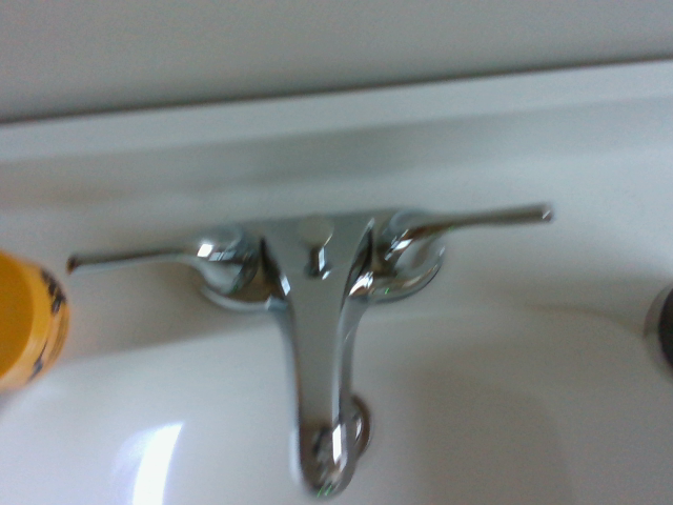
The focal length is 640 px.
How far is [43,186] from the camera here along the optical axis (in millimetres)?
374

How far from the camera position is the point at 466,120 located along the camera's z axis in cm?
36.5

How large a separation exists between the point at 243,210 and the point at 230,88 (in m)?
0.085

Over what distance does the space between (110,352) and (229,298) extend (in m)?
0.072

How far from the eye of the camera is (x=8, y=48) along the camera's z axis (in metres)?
0.380

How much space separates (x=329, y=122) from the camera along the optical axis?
1.204 ft

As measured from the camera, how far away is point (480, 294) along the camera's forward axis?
359 mm

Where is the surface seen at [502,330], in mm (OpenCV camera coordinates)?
(92, 47, 357)

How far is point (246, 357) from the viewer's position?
1.172ft

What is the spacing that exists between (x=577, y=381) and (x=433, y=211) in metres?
0.122

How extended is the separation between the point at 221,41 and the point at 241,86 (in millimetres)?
30

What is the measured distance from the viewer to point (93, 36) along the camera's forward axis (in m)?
0.376

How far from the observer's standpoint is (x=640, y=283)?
0.360 m

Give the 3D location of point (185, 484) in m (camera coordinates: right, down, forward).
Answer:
(-0.082, 0.128, 0.345)

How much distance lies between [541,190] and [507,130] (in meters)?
0.039

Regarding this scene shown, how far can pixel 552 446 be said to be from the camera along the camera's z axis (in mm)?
346

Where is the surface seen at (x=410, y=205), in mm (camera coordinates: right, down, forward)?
(42, -23, 365)

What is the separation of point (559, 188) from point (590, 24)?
9.7 cm
